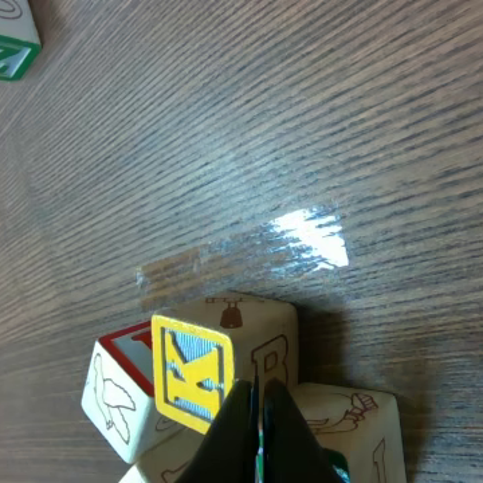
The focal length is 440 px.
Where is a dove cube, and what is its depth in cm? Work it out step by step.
Location: (134, 427)
Opposite edges: (107, 335), (142, 452)
Apparent size = √((142 − 107)² + (452 − 335)²) = 122 px
Physical size ≈ 3.8 cm
Distance from the camera = focal length × physical size / apparent size = 440 × 3.8 / 122 = 13.7 cm
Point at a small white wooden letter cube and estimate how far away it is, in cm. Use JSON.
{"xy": [349, 415], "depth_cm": 10.3}
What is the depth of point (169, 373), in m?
0.117
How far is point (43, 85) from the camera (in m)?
0.193
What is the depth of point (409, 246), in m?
0.105
